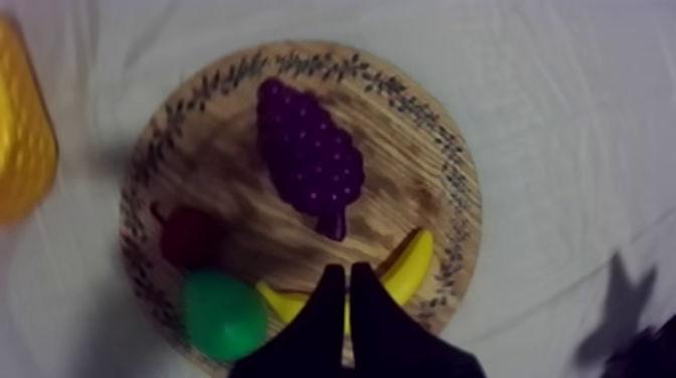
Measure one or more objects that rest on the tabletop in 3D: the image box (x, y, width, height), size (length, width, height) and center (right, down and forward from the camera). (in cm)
1. dark purple object: [257, 78, 107, 163]; [13.1, 6.6, 5.1]; [-2.6, -2.5, 31.0] cm

